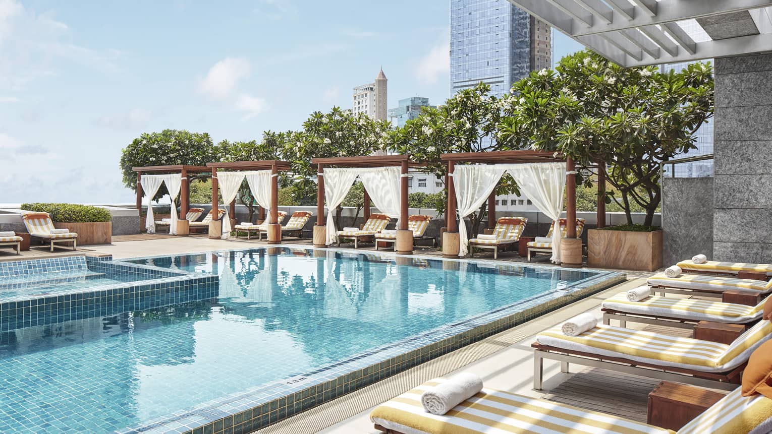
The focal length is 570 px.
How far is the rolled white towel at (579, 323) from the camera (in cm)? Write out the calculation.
Opposite edges: (562, 333), (597, 317)
True span: about 26.5 cm
Span in the image = sqrt((597 - 562)^2 + (333 - 317)^2) = 38 px
Depth = focal length * true span / span in the image = 570 * 26.5 / 38 = 397.5 cm
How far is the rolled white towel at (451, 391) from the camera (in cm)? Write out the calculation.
Opposite edges: (423, 408), (480, 377)
True span: about 30.6 cm
Span in the image = sqrt((480 - 423)^2 + (408 - 377)^2) = 65 px
Depth = focal length * true span / span in the image = 570 * 30.6 / 65 = 268.3 cm
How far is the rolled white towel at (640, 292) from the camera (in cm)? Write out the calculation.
Opposite edges: (627, 298), (650, 290)
True span: about 23.6 cm
Span in the image = sqrt((650 - 627)^2 + (298 - 290)^2) = 24 px
Depth = focal length * true span / span in the image = 570 * 23.6 / 24 = 560.5 cm
